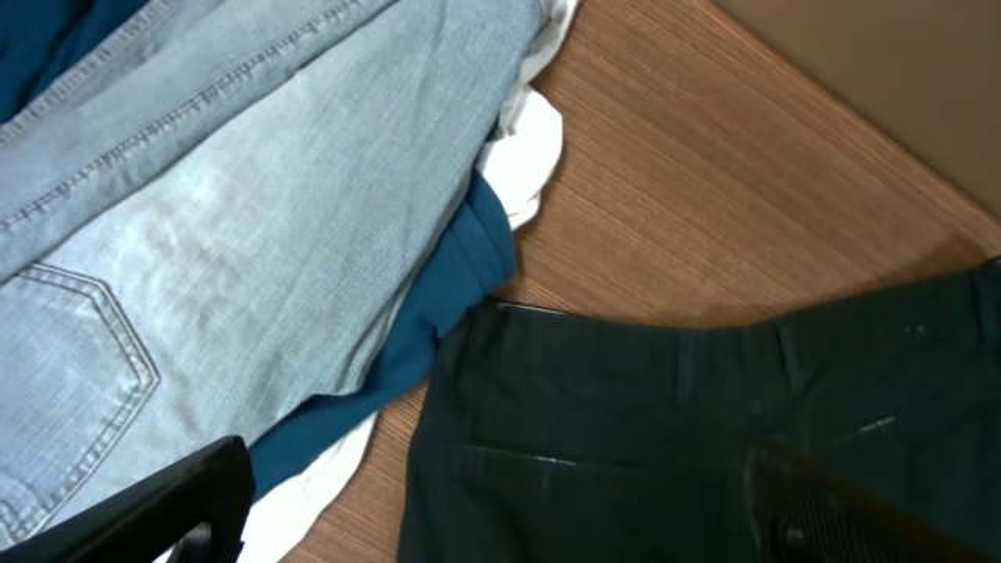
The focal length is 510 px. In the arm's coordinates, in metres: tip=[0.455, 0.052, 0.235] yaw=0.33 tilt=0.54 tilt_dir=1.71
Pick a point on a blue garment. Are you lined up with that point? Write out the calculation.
Blue garment: pixel (471, 263)
Where the gripper would land: (459, 359)
Offset right in the image: about 0.006 m
Offset up in the image: about 0.059 m
Image right, in the arm's axes = (cos(yaw), sin(yaw)) = (cos(0.33), sin(0.33)) = (0.946, 0.324)
Image up, in the arm's axes = (-sin(yaw), cos(yaw)) = (-0.324, 0.946)
Move = offset right * image right + offset up * image up = 0.006 * (0.946, 0.324) + 0.059 * (-0.324, 0.946) = (-0.013, 0.058) m
Goal = tip + move = (0.455, 0.052) + (-0.013, 0.058) = (0.442, 0.110) m
Length of the move = sqrt((-0.013)^2 + 0.058^2) = 0.059 m
Lined up (within 0.02 m)? 0.059 >= 0.02, so no
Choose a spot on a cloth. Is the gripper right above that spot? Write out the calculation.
Cloth: pixel (204, 305)
Where the gripper would land: (459, 359)
Offset right in the image: about -0.147 m
Offset up in the image: about 0.033 m
Image right, in the arm's axes = (cos(yaw), sin(yaw)) = (cos(0.33), sin(0.33)) = (0.946, 0.324)
Image up, in the arm's axes = (-sin(yaw), cos(yaw)) = (-0.324, 0.946)
Move = offset right * image right + offset up * image up = -0.147 * (0.946, 0.324) + 0.033 * (-0.324, 0.946) = (-0.150, -0.016) m
Goal = tip + move = (0.455, 0.052) + (-0.150, -0.016) = (0.305, 0.036) m
Length of the move = sqrt((-0.150)^2 + (-0.016)^2) = 0.151 m
Lined up (within 0.02 m)? 0.151 >= 0.02, so no
